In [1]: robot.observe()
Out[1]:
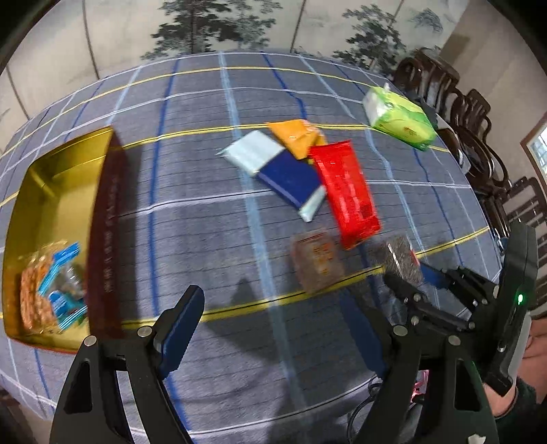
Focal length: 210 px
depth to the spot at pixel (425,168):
12 inches
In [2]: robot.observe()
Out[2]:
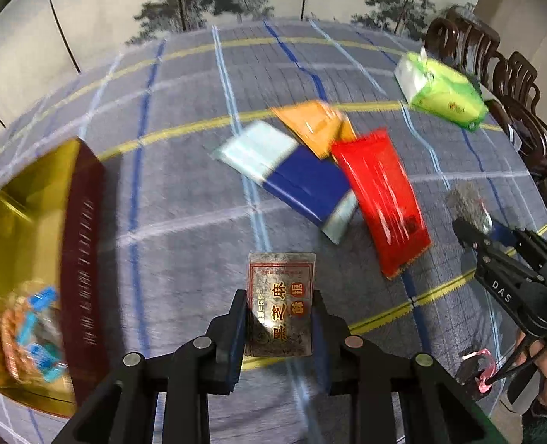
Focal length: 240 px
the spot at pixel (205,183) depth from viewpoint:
8 inches
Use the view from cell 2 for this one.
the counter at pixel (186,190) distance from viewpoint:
7 inches
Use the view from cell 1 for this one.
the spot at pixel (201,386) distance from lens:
5 inches
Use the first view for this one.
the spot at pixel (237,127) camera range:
10 inches
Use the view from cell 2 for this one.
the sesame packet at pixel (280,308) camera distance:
4 inches
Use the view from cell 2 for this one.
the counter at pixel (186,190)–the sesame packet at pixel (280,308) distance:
5 inches
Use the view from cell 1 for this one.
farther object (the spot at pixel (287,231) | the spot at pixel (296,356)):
The spot at pixel (287,231)
